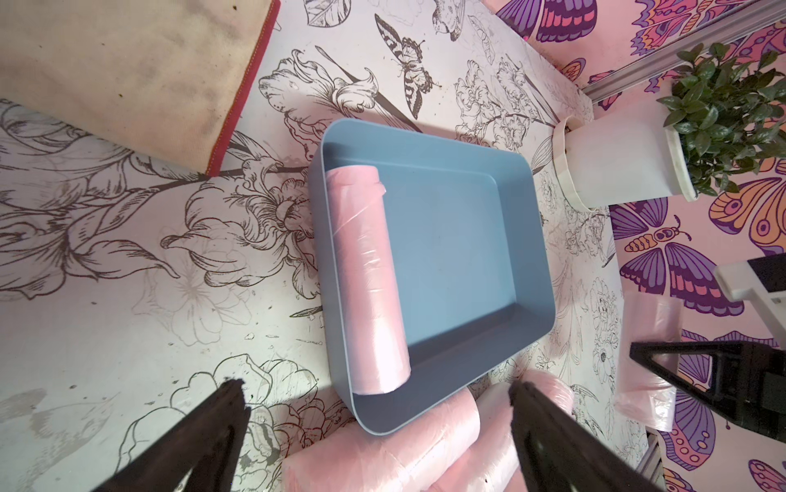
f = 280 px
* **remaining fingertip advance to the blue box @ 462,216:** 21 centimetres
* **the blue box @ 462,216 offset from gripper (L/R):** right 9 centimetres
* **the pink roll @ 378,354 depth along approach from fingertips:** 5 centimetres
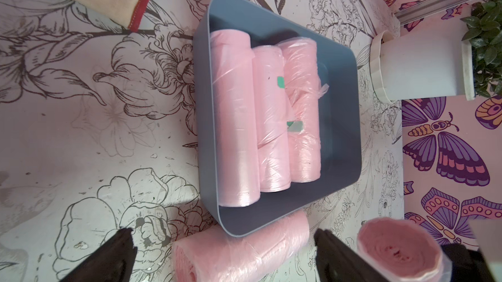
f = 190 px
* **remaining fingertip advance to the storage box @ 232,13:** 14 centimetres
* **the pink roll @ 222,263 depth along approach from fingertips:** 2 centimetres
